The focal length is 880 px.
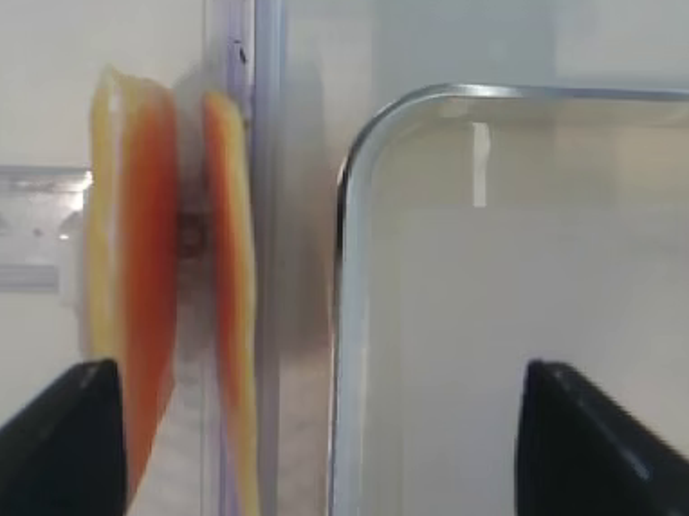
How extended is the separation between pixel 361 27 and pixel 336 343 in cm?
9.0

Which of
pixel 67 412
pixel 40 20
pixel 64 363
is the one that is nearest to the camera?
pixel 67 412

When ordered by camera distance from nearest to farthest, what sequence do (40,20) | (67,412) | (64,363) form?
(67,412) < (40,20) < (64,363)

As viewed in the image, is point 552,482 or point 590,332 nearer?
point 552,482

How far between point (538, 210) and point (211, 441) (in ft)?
0.382

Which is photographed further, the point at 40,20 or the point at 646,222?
the point at 646,222

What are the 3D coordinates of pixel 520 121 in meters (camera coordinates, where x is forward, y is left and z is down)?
(0.252, -0.050, -0.039)

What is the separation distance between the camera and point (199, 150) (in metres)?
0.243

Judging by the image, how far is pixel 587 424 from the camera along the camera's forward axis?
0.099 metres

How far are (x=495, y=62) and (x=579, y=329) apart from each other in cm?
8.3

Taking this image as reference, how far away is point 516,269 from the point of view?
261mm

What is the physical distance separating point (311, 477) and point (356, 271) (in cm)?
6.3

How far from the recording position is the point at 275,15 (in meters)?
0.239

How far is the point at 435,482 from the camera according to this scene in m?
0.272

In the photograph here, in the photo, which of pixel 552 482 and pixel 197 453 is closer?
pixel 552 482

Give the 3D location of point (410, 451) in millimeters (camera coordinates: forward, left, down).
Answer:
(269, -19, 57)

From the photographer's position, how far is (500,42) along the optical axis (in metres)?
0.245

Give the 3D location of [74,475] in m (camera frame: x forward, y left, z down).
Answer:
(0.099, 0.030, 0.024)

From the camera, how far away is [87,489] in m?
0.104

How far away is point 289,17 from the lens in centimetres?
24.0

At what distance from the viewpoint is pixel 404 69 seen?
245 millimetres

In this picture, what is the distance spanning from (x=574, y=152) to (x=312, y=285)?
8.4 cm

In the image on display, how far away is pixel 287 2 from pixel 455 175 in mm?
68
